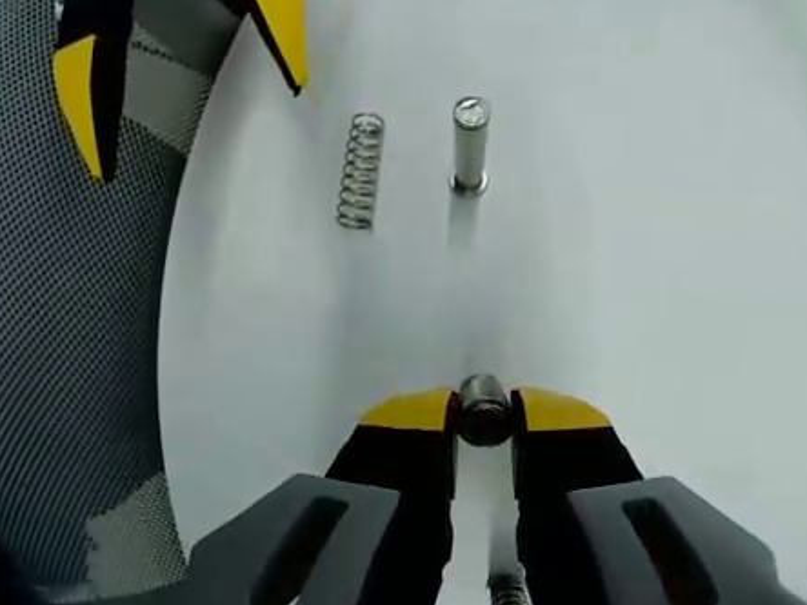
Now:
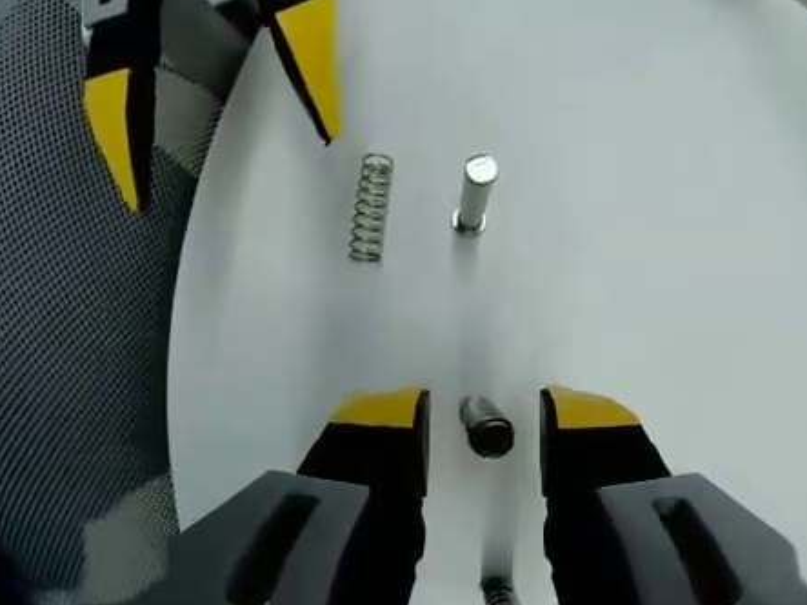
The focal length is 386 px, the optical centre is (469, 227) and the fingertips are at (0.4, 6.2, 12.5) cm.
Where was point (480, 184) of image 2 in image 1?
[471, 129]
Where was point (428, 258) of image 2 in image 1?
[423, 223]
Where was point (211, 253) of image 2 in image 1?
[198, 233]
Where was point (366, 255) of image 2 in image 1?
[356, 221]
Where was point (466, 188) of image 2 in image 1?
[457, 136]
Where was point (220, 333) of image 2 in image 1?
[207, 317]
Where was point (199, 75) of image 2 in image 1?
[192, 58]
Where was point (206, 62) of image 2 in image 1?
[196, 44]
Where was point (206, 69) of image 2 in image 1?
[197, 51]
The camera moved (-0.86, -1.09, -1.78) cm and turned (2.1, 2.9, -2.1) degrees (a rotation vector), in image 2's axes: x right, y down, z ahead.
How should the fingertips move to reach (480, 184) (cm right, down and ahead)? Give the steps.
Match in image 1: (471, 129)
Lens distortion: small
Without the rotation = (471, 129) rotated by (-2.1, -2.9, 2.1) degrees = (455, 144)
Shift in y = 144 - 184 = -40 px
Pixels from centre = 144 - 227 = -83 px
Depth = (focal length * move down - pixels from centre * move ahead) / shift = (386 * (-1.09) - (-83) * (-1.78)) / (-40) = (-420.74 - 147.74) / (-40) = -568.48 / (-40) = 14.2 cm
Right of the camera = (x - centre x) * depth / focal length = (480 - 469) * 14.2 / 386 = 0.4 cm
Down from the camera = (y - centre y) * depth / focal length = (184 - 227) * 14.2 / 386 = -1.6 cm
Offset = (right, down, depth) - fingertips = (0.4, -1.6, 14.2) - (0.4, 6.2, 12.5) = (0.0, -7.8, 1.7) cm
Is that point where the fingertips would close? no
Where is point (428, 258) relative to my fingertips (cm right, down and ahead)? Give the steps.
Match in image 1: (423, 223)
Lens distortion: small
Without the rotation = (423, 223) rotated by (-2.1, -2.9, 2.1) degrees = (403, 235)
Shift in x = 403 - 428 = -25 px
Pixels from centre = 403 - 469 = -66 px
Depth = (focal length * move right - pixels from centre * move ahead) / shift = (386 * (-0.86) - (-66) * (-1.78)) / (-25) = (-331.96 - 117.48) / (-25) = -449.44 / (-25) = 18.0 cm
Right of the camera = (x - centre x) * depth / focal length = (428 - 469) * 18.0 / 386 = -1.9 cm
Down from the camera = (y - centre y) * depth / focal length = (258 - 227) * 18.0 / 386 = 1.4 cm
Offset = (right, down, depth) - fingertips = (-1.9, 1.4, 18.0) - (0.4, 6.2, 12.5) = (-2.3, -4.8, 5.5) cm
Is that point where the fingertips would close? no
